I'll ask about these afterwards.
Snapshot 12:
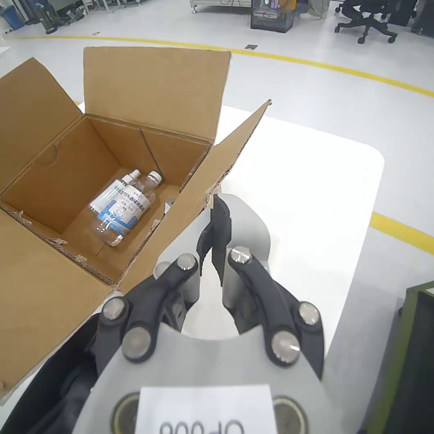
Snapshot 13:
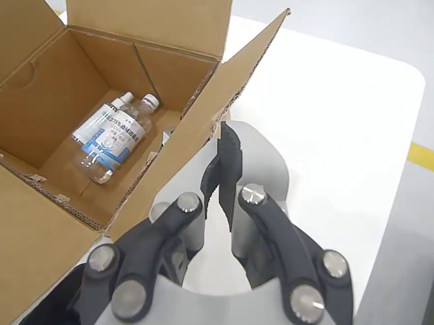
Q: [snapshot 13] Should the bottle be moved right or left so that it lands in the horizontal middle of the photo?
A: Right
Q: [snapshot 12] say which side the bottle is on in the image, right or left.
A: Left
